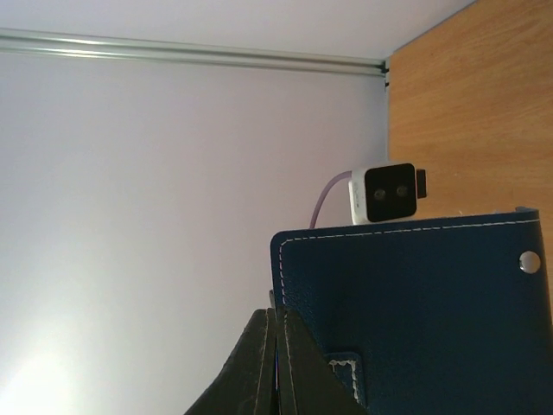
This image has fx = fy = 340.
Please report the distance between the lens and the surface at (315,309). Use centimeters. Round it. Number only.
11
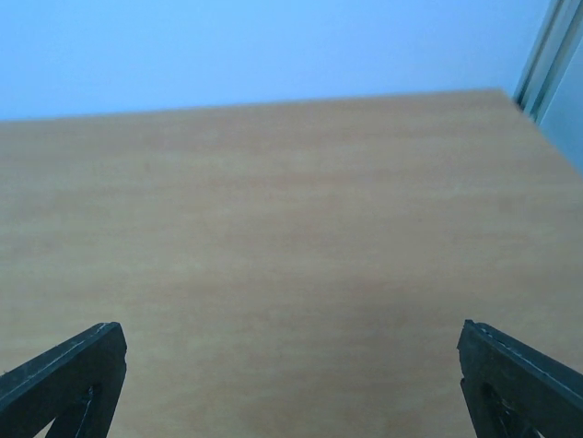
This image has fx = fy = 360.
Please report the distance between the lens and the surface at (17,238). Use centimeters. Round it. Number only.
30
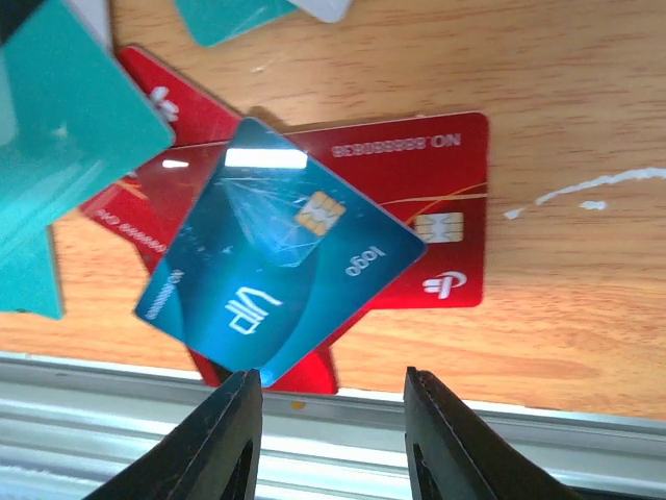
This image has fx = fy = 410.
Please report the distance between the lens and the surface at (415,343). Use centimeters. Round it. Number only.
13
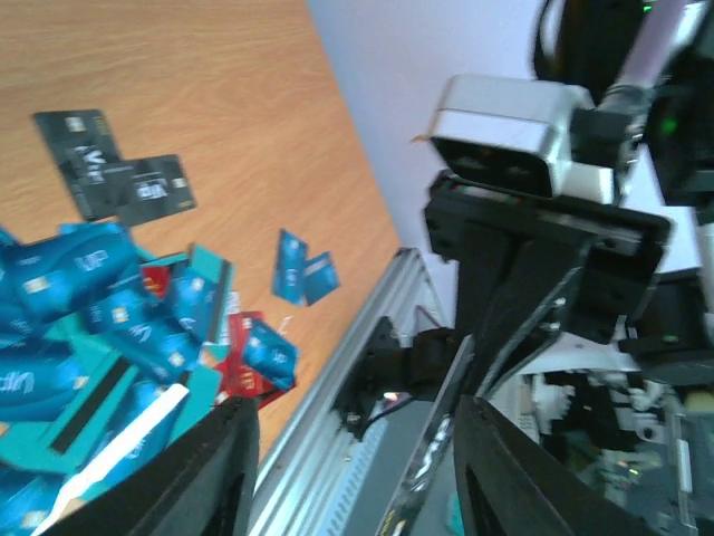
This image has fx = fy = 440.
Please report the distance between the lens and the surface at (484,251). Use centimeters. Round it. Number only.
18
